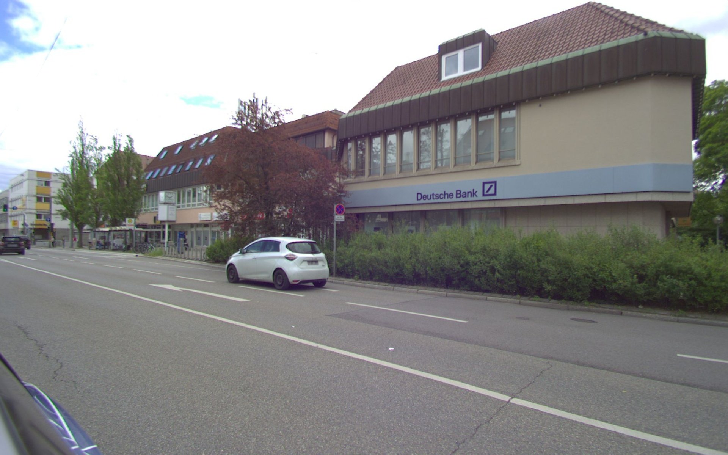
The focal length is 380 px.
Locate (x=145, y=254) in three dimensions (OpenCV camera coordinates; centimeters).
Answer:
(-1926, 249, 3418)

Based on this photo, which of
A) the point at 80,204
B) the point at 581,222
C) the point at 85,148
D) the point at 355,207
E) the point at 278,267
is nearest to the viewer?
the point at 278,267

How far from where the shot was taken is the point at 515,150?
1547 centimetres

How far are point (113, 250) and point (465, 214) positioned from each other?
138 feet

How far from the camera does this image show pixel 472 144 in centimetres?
1670

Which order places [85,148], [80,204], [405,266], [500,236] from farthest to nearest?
[85,148]
[80,204]
[500,236]
[405,266]

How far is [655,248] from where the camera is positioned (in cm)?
832

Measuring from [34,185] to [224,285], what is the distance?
91.3 m

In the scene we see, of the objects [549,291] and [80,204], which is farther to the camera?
[80,204]

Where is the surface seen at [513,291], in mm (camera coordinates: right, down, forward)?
(3971, 1608, 9653)

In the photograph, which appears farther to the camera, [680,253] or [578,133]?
[578,133]

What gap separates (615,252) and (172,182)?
45.5 meters

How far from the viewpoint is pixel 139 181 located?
40.8 metres

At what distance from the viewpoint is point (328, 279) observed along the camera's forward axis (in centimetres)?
1011

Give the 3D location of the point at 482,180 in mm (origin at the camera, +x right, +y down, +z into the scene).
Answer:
(5332, -1919, 16212)

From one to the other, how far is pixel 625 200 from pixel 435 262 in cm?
750

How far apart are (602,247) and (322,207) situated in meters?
10.1

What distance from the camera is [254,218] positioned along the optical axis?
20450 mm

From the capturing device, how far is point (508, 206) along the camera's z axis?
15.6 meters

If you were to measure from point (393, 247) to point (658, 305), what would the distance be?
22.3ft

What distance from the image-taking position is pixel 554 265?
29.4 feet

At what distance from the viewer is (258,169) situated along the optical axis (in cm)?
1970

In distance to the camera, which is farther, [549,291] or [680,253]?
[549,291]
